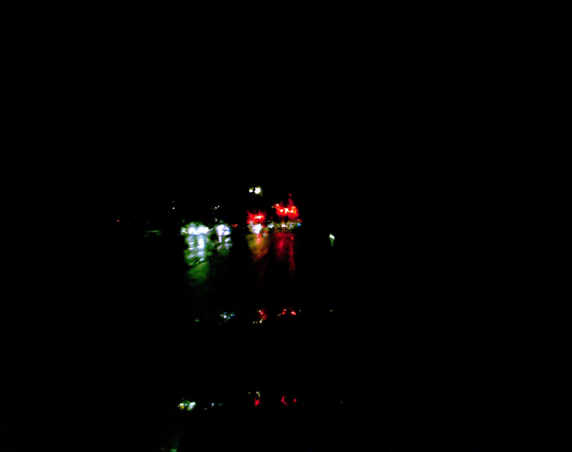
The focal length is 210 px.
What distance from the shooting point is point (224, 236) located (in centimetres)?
2867

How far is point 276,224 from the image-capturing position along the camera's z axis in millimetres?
78879

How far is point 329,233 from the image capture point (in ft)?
46.5

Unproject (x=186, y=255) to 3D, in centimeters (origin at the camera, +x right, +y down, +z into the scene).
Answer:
(-550, 159, 1136)

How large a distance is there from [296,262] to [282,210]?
2383 inches

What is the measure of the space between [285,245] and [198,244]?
6.94 meters

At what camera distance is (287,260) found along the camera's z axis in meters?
9.34

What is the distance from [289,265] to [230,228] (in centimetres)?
2202

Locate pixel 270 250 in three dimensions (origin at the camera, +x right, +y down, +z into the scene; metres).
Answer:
(-1.21, 1.58, 13.18)

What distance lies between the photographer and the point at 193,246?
633 inches

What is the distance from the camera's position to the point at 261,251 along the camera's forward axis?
510 inches

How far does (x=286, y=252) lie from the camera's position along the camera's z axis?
496 inches

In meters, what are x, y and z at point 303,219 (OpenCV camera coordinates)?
(4.26, -1.72, 69.25)

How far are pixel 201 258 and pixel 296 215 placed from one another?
59.7 meters

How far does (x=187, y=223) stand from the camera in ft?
169

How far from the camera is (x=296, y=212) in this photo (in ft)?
227
